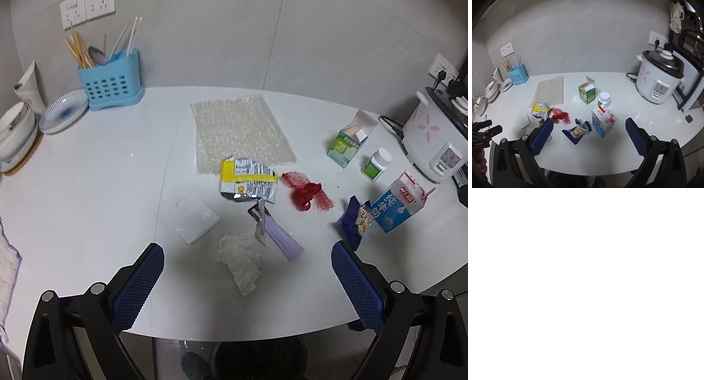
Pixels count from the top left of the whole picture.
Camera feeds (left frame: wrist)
range to the blue utensil holder near (111, 79) (inches): 14.8
range to the surface at (363, 84) (inches): 18.2
range to the surface at (205, 214) (inches): 12.3
range to the purple wrapper near (281, 239) (inches): 11.6
range to the white counter near (79, 176) (inches): 12.9
range to the yellow snack bag near (247, 183) (inches): 12.7
the surface at (137, 164) observed depth (inches): 13.9
the white flat packet near (196, 218) vs the surface at (332, 103) nearer camera: white flat packet near (196, 218)
